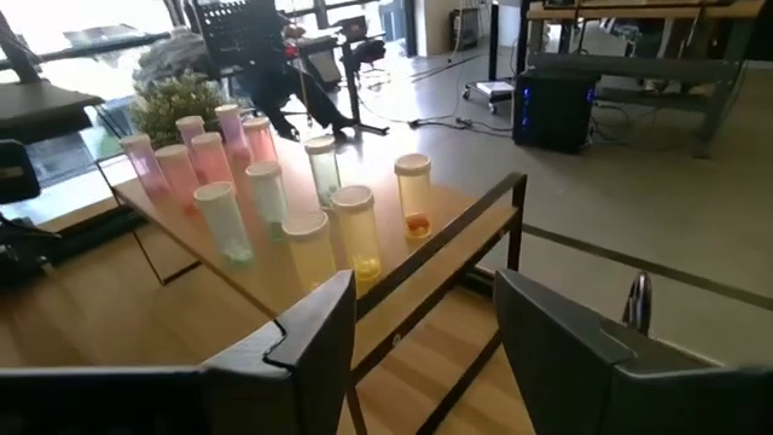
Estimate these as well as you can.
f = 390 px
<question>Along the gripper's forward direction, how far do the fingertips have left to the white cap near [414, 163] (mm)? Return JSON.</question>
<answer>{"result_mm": 176}</answer>
